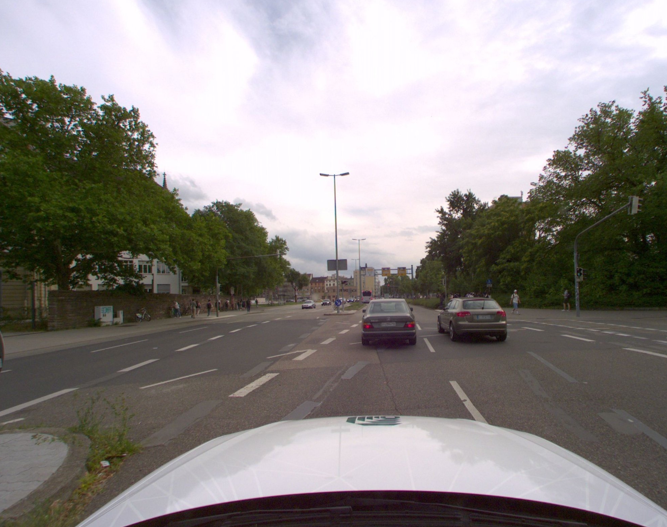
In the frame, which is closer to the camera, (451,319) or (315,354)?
(315,354)

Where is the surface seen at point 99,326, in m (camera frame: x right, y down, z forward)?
(-14.53, 4.03, 22.09)

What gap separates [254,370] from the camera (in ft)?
22.5

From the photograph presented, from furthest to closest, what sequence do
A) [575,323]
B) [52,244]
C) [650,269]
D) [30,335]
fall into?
1. [52,244]
2. [650,269]
3. [30,335]
4. [575,323]

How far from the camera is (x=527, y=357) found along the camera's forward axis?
7.31m

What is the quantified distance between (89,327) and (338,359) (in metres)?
20.8

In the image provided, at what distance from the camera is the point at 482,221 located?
3991 centimetres

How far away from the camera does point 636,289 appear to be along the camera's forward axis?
867 inches

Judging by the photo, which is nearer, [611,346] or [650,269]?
[611,346]

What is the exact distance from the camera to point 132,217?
21.9 m

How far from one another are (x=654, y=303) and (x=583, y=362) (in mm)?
22483

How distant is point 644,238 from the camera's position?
2356 cm

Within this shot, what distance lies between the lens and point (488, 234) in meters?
33.2

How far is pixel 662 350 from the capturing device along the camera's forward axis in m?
7.45

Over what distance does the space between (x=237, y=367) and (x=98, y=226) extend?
17734 millimetres

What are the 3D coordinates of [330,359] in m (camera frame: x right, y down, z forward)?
(-0.03, 2.29, 7.72)

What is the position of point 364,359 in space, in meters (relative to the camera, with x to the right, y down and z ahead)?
(0.76, 2.27, 7.58)

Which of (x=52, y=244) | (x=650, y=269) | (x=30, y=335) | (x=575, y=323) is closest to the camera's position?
(x=575, y=323)

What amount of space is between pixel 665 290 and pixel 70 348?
3435cm

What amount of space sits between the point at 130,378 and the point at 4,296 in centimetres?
3653

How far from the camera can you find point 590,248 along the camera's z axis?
25.7 m

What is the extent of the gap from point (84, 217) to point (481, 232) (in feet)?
109

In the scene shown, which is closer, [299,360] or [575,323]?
[299,360]
